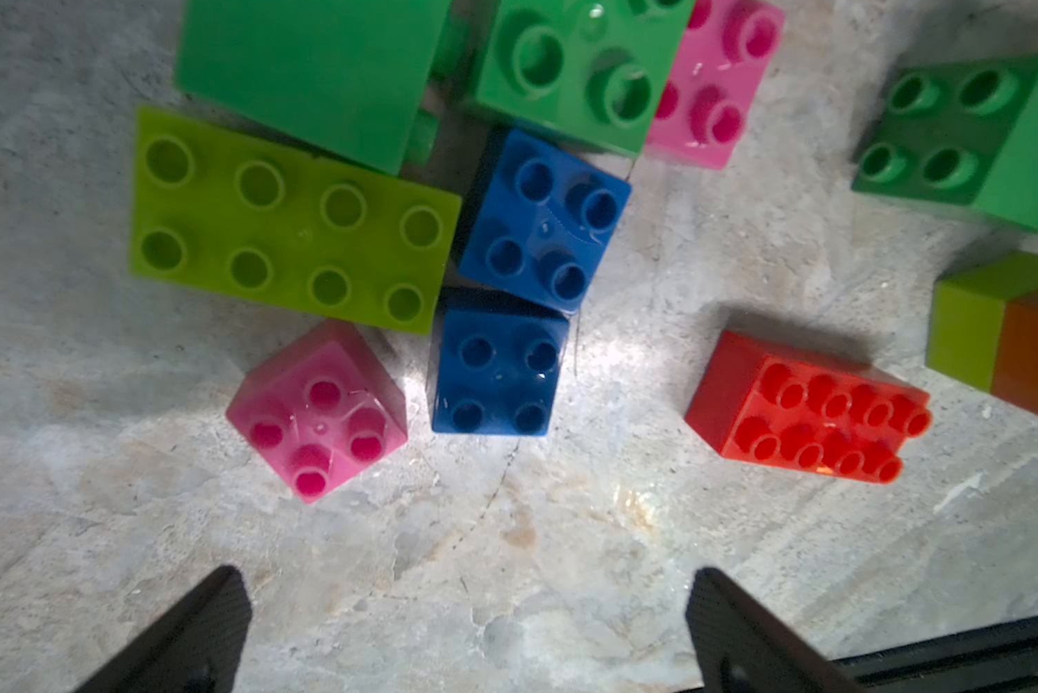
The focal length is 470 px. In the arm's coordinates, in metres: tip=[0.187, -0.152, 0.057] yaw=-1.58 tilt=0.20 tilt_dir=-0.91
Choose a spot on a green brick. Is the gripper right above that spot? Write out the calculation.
Green brick: at (264, 222)
Where the gripper would land: (441, 434)
Gap right in the image ≈ -0.037 m
Gap up in the image ≈ 0.065 m
Image right, in the arm's axes = (cos(yaw), sin(yaw)) = (cos(-1.58), sin(-1.58)) = (-0.009, -1.000)
Image up, in the arm's axes = (-sin(yaw), cos(yaw)) = (1.000, -0.009)
Move = gap right · image right + gap up · image up = -0.037 · (-0.009, -1.000) + 0.065 · (1.000, -0.009) = (0.065, 0.036) m
Target = tip + move = (0.187, -0.152) + (0.065, 0.036) = (0.252, -0.116) m
Length of the move = √(0.065² + 0.036²) = 0.074 m
Lined up (within 0.02 m)? 0.074 ≥ 0.02, so no
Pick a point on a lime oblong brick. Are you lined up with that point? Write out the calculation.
Lime oblong brick: at (973, 297)
Where the gripper would land: (441, 434)
Gap right in the image ≈ 0.169 m
Gap up in the image ≈ 0.036 m
Image right, in the arm's axes = (cos(yaw), sin(yaw)) = (cos(-1.58), sin(-1.58)) = (-0.009, -1.000)
Image up, in the arm's axes = (-sin(yaw), cos(yaw)) = (1.000, -0.009)
Move = gap right · image right + gap up · image up = 0.169 · (-0.009, -1.000) + 0.036 · (1.000, -0.009) = (0.034, -0.169) m
Target = tip + move = (0.187, -0.152) + (0.034, -0.169) = (0.221, -0.321) m
Length of the move = √(0.034² + (-0.169)²) = 0.172 m
Lined up (within 0.02 m)? 0.172 ≥ 0.02, so no
